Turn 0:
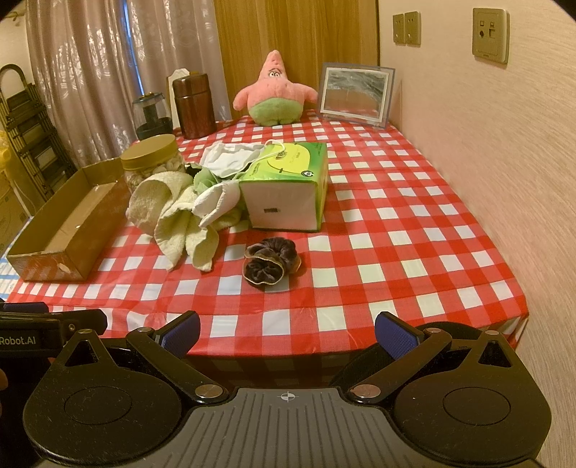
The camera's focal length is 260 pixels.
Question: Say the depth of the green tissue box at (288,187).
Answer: 0.311 m

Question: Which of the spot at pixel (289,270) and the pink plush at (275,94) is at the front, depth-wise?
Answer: The spot at pixel (289,270)

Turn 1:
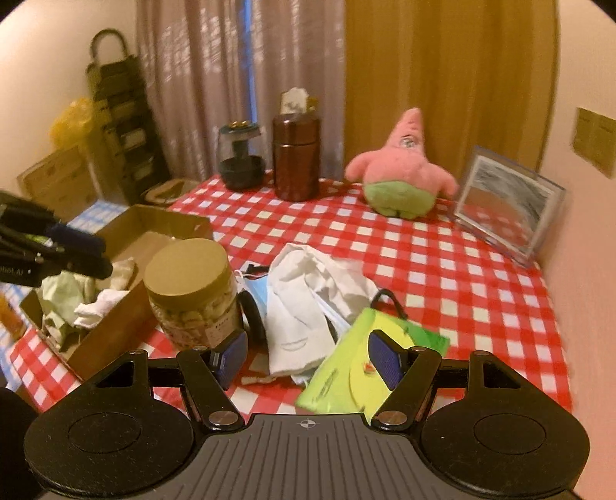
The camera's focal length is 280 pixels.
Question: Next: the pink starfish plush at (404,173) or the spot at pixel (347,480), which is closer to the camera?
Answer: The spot at pixel (347,480)

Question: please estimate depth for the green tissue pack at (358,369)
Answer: 0.223 m

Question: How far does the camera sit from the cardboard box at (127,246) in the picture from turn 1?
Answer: 0.511 m

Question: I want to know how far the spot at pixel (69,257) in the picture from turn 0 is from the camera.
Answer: 0.291 m

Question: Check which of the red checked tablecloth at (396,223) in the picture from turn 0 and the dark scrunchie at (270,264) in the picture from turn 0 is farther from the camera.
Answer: The red checked tablecloth

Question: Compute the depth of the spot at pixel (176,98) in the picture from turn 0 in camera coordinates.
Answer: 0.647 m

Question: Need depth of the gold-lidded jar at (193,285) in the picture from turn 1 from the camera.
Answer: 0.243 m

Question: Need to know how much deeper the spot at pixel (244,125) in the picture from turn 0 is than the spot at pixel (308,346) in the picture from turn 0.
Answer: 0.495 m

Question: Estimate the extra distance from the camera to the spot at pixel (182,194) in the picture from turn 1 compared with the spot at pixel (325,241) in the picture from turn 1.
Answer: 1.495 m

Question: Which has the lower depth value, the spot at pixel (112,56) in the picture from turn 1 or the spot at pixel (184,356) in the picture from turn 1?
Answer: The spot at pixel (184,356) in the picture from turn 1

